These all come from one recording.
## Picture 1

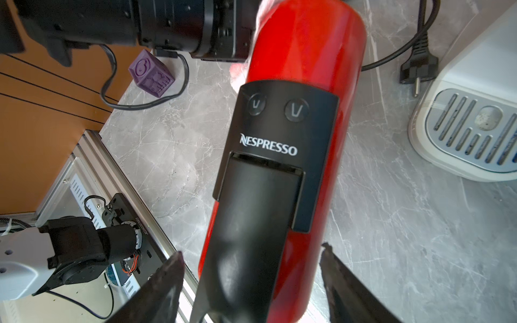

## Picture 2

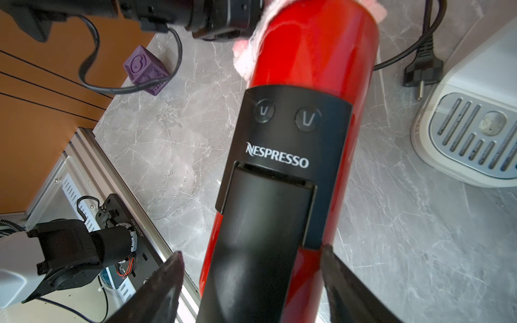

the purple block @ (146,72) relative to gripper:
20.9 centimetres left, then 7.0 centimetres up, then 32.1 centimetres forward.
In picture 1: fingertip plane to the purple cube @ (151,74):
33.2 centimetres.
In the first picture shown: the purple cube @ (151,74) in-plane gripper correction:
20.8 centimetres left, then 6.5 centimetres up.
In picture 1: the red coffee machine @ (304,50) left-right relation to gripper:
Right.
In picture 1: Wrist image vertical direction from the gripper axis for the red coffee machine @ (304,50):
Up.
